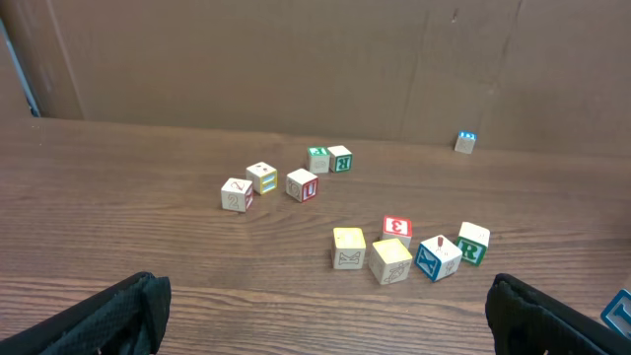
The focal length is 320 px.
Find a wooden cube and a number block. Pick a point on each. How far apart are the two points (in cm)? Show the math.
Wooden cube: pixel (390, 256), depth ≈ 30.6 cm
Number block: pixel (439, 255), depth ≈ 31.2 cm
Offset in the image plane ≈ 4.9 cm
Depth offset = 31.2 − 30.6 = 0.6 cm
Straight-line distance = √(offset in the image plane² + depth offset²) = √(4.9² + 0.6²) = 4.9 cm
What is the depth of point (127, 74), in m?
0.618
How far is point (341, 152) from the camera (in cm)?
49.9
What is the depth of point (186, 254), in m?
0.331
